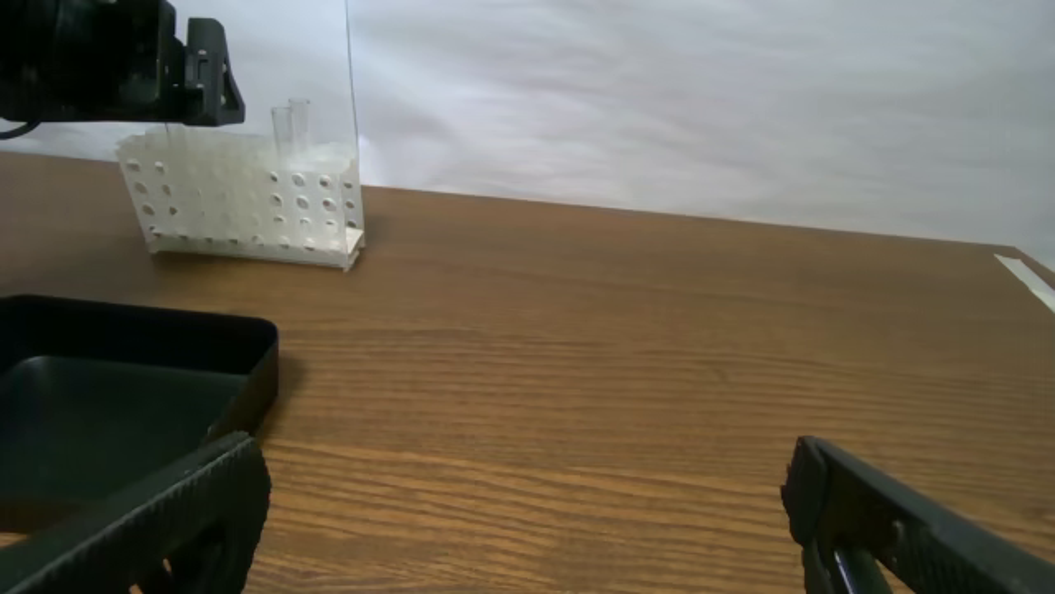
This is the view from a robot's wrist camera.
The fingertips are 0.169 m off the table.
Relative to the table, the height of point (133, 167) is 0.075 m.
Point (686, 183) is 0.038 m above the table.
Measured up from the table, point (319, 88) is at 0.104 m.
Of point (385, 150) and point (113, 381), point (385, 150) is higher.
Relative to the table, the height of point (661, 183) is 0.035 m.
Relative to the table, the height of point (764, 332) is 0.000 m.
